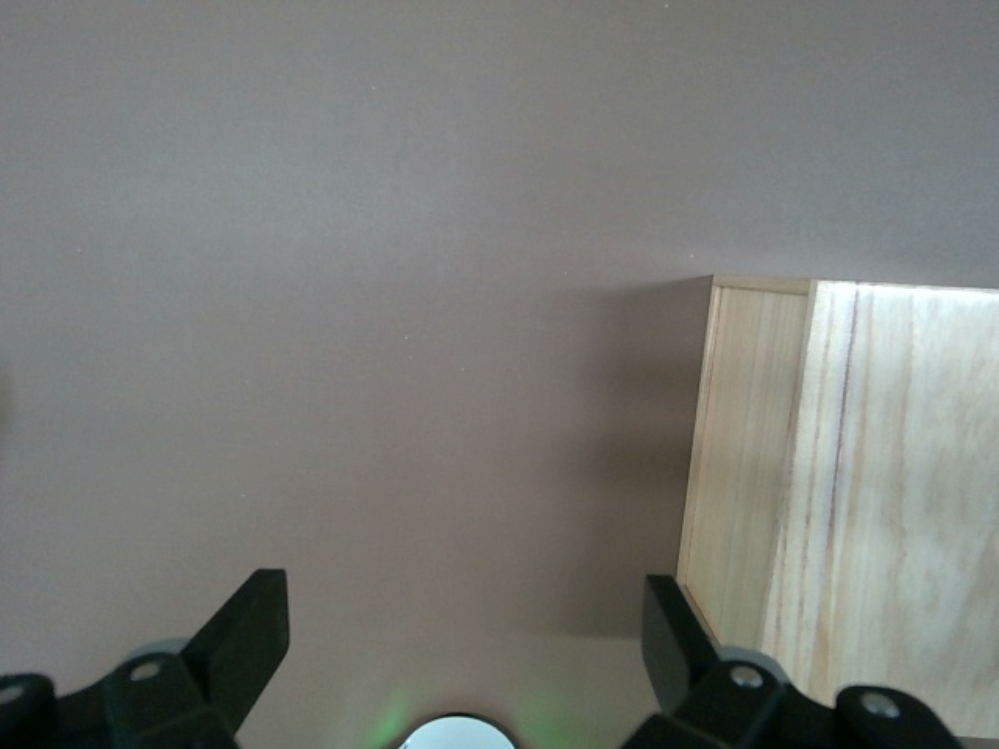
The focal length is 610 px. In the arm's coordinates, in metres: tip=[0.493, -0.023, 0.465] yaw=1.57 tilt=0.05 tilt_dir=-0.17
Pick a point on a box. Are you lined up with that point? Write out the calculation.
Box: pixel (874, 500)
Going straight down, the gripper lands at: (498, 376)
Offset right in the image: about 0.274 m
Offset up in the image: about -0.067 m
Image right, in the arm's axes = (cos(yaw), sin(yaw)) = (cos(1.57), sin(1.57)) = (0.001, 1.000)
Image up, in the arm's axes = (-sin(yaw), cos(yaw)) = (-1.000, 0.001)
Move = offset right * image right + offset up * image up = 0.274 * (0.001, 1.000) + (-0.067) * (-1.000, 0.001) = (0.067, 0.274) m
Goal = tip + move = (0.493, -0.023) + (0.067, 0.274) = (0.560, 0.251) m
Length of the move = sqrt(0.067^2 + 0.274^2) = 0.282 m
Lined up (within 0.02 m)? 0.282 >= 0.02, so no
